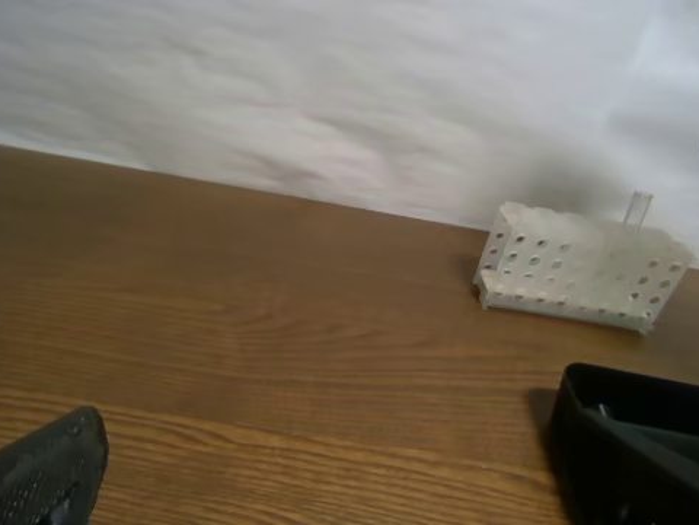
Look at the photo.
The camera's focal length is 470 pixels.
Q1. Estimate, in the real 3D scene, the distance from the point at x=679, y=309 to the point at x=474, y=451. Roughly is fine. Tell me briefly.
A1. ~0.38 meters

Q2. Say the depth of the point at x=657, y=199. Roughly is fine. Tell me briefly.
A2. Roughly 0.63 meters.

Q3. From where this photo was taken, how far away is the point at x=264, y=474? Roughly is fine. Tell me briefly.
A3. Roughly 0.28 meters.

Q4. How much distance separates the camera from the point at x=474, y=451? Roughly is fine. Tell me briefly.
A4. That's 0.32 meters.

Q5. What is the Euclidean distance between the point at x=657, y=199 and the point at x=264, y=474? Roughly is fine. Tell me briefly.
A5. Roughly 0.61 meters.

